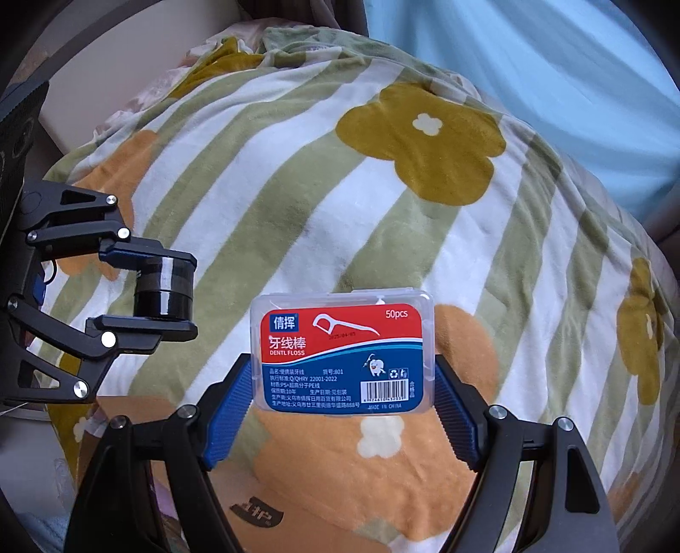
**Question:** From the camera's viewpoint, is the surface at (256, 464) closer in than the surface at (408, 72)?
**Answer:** Yes

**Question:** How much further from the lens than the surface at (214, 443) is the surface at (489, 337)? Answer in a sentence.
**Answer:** Behind the surface at (214, 443), at a greater camera distance, sits the surface at (489, 337), by 180 mm.

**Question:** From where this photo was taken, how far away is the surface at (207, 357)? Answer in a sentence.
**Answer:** The range from the camera to the surface at (207, 357) is 245 mm.

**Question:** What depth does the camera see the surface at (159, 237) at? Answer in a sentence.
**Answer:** From the lens, the surface at (159, 237) is about 277 mm away.

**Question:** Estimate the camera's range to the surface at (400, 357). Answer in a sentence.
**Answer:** From where the picture was taken, the surface at (400, 357) is about 97 mm away.

